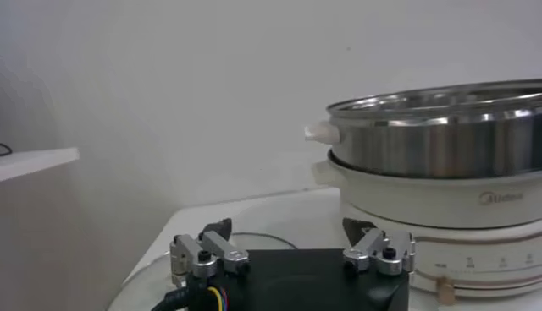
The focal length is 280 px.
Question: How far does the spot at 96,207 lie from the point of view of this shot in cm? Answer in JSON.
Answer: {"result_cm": 71.2}

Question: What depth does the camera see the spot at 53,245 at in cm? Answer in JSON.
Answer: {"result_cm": 73.4}

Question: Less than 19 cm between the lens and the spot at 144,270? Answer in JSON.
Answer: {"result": false}

